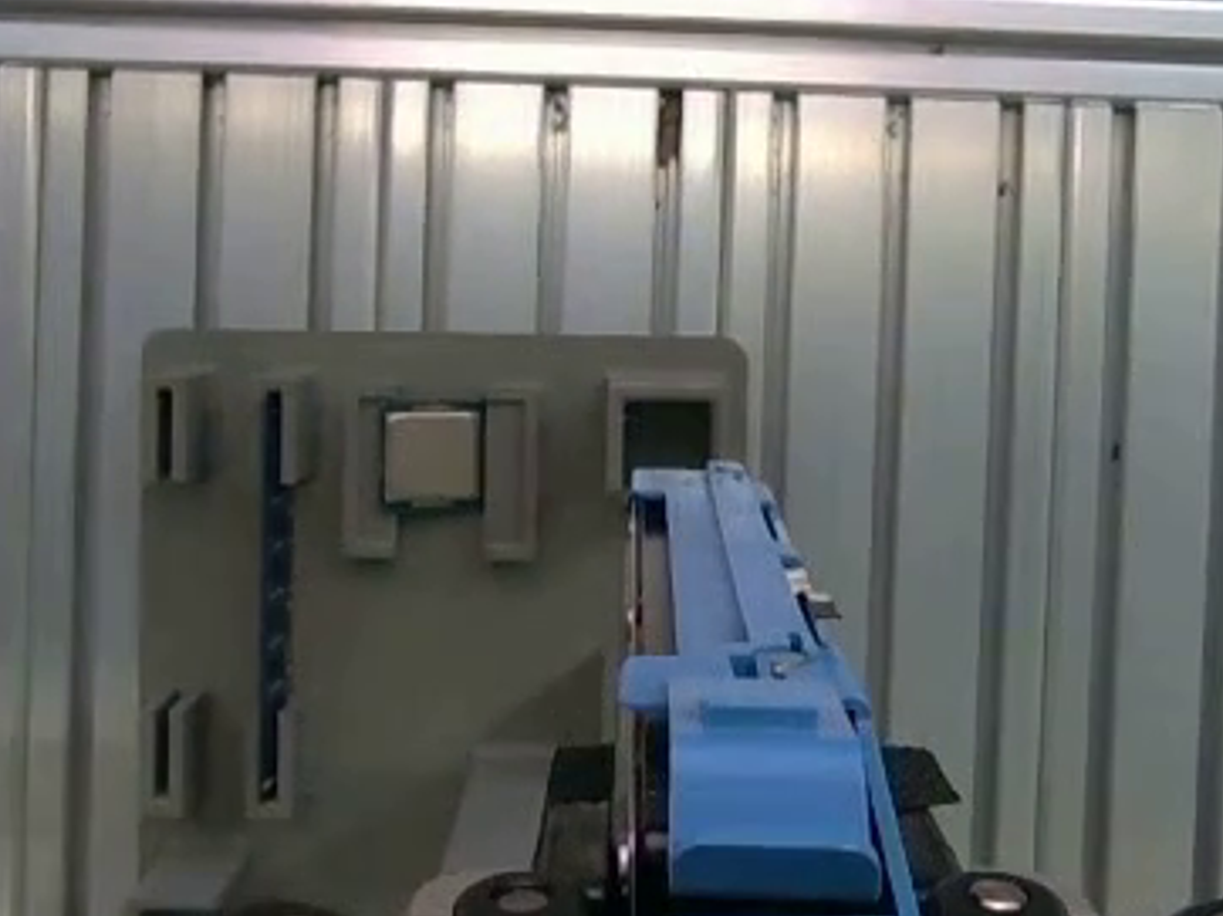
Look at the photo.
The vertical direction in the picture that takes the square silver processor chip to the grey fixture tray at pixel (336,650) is down.
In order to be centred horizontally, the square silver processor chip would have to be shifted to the right.
